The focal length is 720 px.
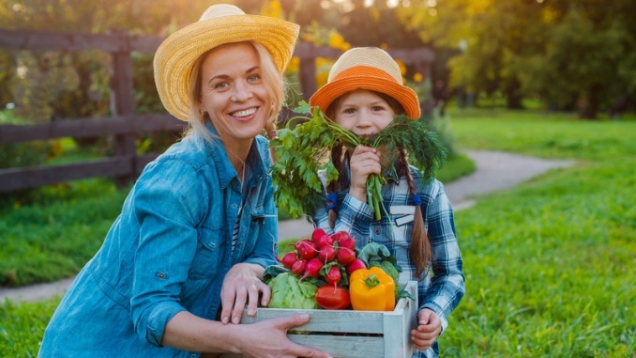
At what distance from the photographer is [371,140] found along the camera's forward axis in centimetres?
283

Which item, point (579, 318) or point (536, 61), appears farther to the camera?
point (536, 61)

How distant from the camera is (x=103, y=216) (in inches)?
315

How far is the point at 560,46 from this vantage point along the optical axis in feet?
111

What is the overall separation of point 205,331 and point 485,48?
3752cm

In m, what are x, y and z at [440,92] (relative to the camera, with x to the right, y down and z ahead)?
(5.32, -3.75, 31.31)

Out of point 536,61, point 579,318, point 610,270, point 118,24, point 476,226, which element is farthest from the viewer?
point 536,61

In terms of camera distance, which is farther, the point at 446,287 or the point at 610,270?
the point at 610,270

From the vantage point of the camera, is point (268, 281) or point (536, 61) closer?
point (268, 281)

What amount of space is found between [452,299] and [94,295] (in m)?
1.38

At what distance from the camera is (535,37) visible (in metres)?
36.6

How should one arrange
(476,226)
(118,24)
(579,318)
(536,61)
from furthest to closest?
1. (536,61)
2. (118,24)
3. (476,226)
4. (579,318)

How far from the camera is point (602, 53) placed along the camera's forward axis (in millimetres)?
33375

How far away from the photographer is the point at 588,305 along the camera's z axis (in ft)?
15.1

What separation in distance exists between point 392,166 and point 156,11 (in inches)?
420

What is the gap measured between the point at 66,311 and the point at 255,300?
29.9 inches

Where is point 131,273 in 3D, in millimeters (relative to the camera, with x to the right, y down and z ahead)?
(-671, 341, 2598)

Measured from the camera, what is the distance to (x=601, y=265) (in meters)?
5.77

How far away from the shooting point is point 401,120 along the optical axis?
280cm

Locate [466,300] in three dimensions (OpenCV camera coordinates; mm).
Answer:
(1011, 823, 4902)

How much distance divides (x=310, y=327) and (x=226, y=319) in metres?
0.29

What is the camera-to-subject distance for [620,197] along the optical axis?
8.59 m

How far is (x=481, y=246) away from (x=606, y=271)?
3.97ft
